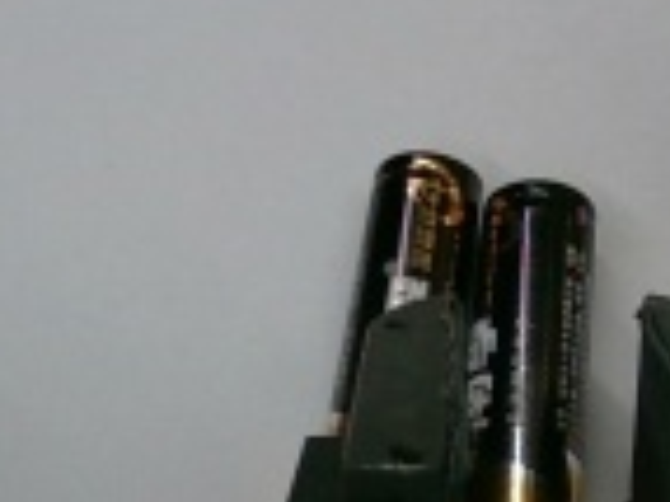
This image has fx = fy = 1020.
- Please compute the straight-line distance between the spot at pixel <171, 485> and the spot at pixel <667, 161>. Use millimeters. Just the number.
= 76
- Which is nearest the camera out of the spot at pixel <667, 490> and the spot at pixel <171, 485>?
= spot at pixel <667, 490>
- I want to know how far the spot at pixel <395, 321> is from the spot at pixel <667, 490>. Use millimeters. Just the number.
= 29
- Out of the spot at pixel <339, 180> and the spot at pixel <625, 405>, which is closer in?
= spot at pixel <625, 405>
